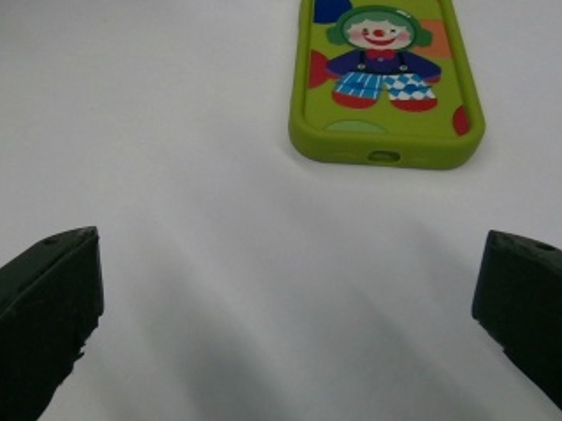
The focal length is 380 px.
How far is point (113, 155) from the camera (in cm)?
16.7
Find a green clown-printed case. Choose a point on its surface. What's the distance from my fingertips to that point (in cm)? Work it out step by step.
Where the fingertips would meet: at (279, 232), depth: about 11.2 cm
Green clown-printed case: at (387, 111), depth: about 15.4 cm
Ahead = object depth - fingertip depth = 15.4 - 11.2 = 4.2 cm
Right of the fingertips: about 4.7 cm
Down from the fingertips: about -4.7 cm
Straight-line distance = sqrt(ahead^2 + right^2 + down^2) = sqrt(4.2^2 + 4.7^2 + (-4.7)^2) = 7.9 cm
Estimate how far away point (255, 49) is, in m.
0.199
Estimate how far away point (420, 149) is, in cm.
14.4
